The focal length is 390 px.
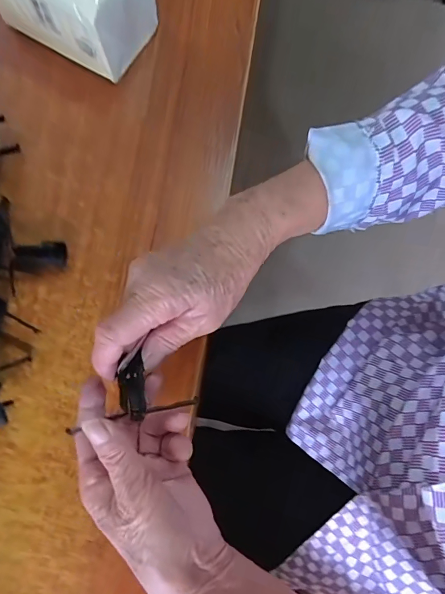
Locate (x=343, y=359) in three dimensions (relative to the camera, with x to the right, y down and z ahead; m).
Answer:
(0.129, 0.072, 0.416)

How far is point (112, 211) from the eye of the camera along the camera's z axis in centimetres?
39.1

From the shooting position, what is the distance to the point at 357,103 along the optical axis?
163.0 centimetres

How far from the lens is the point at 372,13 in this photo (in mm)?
1366

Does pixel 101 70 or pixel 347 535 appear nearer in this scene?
pixel 347 535

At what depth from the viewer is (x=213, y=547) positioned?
0.23 meters

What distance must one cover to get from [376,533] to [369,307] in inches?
9.02

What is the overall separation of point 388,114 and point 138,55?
0.923ft

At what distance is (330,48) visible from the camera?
58.14 inches

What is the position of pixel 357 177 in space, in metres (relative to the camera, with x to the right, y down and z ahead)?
(0.092, -0.077, 0.290)

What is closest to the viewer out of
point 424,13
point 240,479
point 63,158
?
point 63,158

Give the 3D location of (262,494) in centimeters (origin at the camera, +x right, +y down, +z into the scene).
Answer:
(5.2, 26.1, 47.4)

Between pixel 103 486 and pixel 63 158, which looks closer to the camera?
pixel 103 486

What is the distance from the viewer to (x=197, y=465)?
19.44 inches

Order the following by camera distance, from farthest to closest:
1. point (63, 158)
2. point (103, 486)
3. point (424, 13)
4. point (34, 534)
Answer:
point (424, 13) → point (63, 158) → point (34, 534) → point (103, 486)

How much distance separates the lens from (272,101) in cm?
165.7

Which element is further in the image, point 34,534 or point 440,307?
point 440,307

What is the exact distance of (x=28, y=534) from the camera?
0.29m

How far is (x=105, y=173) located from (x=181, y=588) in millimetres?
356

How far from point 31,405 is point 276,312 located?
0.69 meters

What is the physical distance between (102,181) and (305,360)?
31.9cm

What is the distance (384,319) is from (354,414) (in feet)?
0.36

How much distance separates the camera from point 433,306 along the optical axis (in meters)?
0.42
